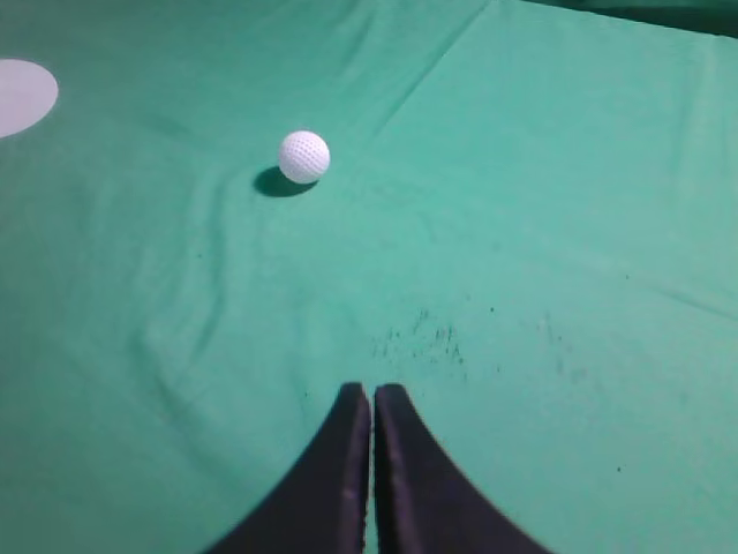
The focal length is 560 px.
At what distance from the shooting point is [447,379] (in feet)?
1.096

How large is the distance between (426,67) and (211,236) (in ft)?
0.933

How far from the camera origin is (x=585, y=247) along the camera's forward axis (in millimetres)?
396

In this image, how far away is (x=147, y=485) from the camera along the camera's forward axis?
302mm

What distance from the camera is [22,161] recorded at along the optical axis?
499 millimetres

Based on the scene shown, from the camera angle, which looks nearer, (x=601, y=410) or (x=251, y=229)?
(x=601, y=410)

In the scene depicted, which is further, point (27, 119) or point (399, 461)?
point (27, 119)

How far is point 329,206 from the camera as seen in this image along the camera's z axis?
1.442ft

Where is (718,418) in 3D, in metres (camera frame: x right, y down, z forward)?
(0.188, 0.088, 0.309)

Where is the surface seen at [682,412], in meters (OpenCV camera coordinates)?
(0.170, 0.085, 0.313)

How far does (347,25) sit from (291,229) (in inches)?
12.57

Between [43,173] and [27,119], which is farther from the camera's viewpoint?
[27,119]

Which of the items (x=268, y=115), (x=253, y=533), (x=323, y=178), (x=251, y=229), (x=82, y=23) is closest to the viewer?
(x=253, y=533)

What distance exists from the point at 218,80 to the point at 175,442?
15.10 inches

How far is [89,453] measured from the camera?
1.035 feet

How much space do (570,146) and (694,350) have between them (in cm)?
20.0

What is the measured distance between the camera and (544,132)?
19.14 inches

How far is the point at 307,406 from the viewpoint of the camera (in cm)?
32.7

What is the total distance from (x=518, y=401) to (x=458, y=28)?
44.0cm

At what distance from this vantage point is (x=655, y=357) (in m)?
0.337

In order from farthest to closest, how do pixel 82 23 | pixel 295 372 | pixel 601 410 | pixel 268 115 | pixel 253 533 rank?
pixel 82 23 → pixel 268 115 → pixel 295 372 → pixel 601 410 → pixel 253 533

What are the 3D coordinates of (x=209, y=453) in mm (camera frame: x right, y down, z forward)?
(-89, 108, 312)

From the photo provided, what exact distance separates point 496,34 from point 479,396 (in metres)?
0.426
